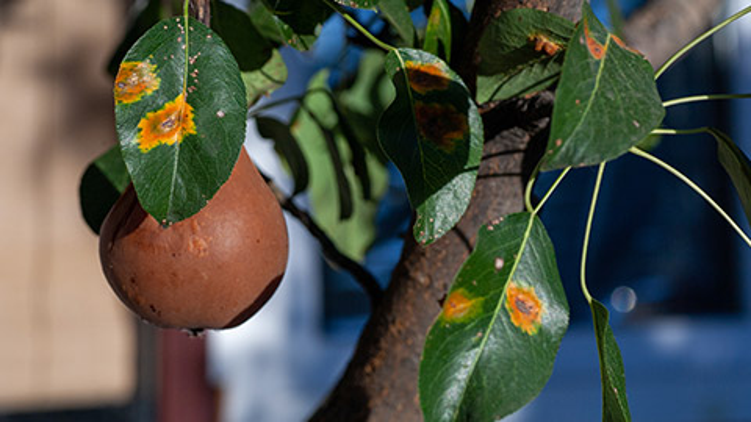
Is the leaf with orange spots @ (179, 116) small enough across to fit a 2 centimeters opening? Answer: no
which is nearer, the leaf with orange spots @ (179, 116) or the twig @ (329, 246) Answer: leaf with orange spots
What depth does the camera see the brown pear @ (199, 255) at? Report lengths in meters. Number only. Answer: 0.48
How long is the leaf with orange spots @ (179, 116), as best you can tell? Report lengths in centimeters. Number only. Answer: 6
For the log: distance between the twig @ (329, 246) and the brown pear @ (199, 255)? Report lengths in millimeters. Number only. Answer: 133
